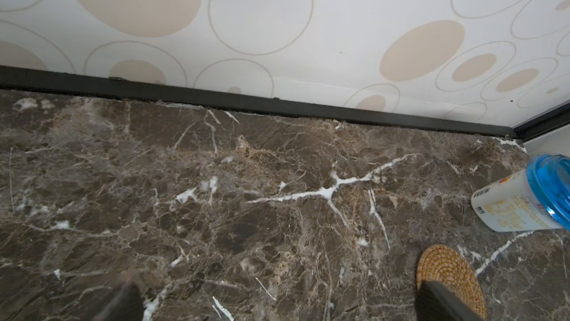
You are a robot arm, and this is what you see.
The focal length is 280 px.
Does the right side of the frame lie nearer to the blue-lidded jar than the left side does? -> yes
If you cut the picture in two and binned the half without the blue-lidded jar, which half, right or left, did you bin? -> left
